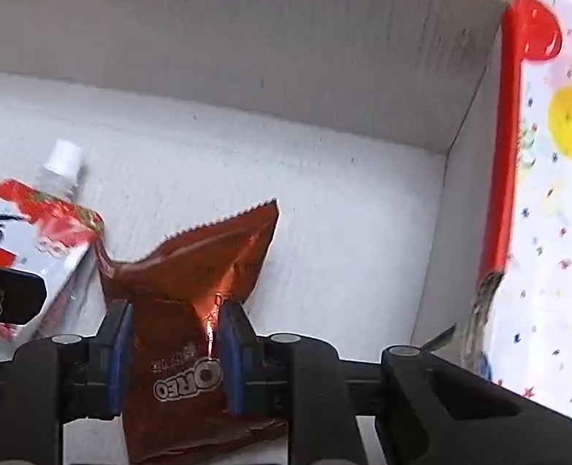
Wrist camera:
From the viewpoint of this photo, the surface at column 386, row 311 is 24 cm away.
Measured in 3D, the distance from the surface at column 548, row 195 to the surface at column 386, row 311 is 10 cm.
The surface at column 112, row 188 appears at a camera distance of 26 cm.
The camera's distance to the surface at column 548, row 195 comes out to 25 cm.
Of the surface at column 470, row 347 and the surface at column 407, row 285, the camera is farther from the surface at column 407, row 285.
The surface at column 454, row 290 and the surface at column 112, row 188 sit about 17 cm from each other.
